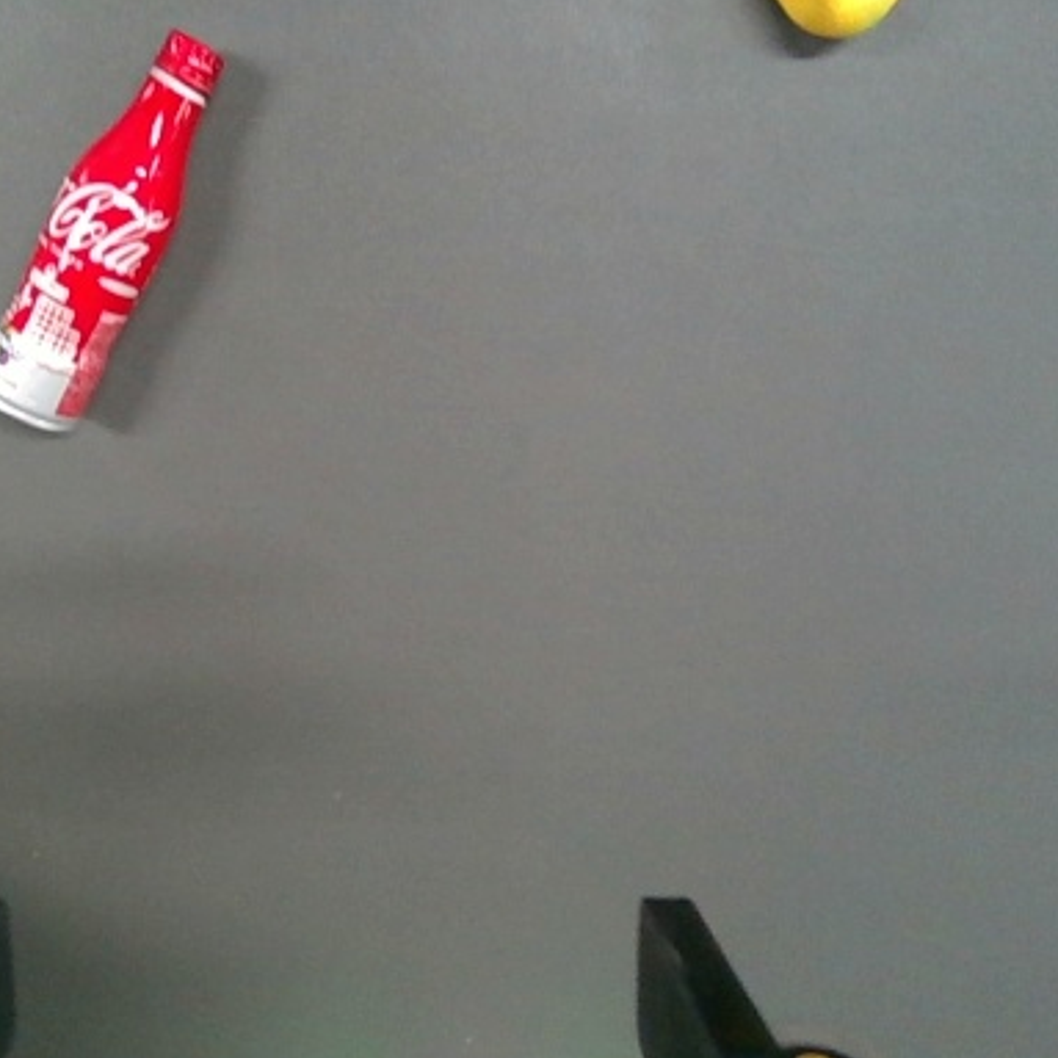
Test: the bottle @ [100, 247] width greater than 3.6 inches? no
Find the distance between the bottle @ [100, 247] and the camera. around 46.5 centimeters
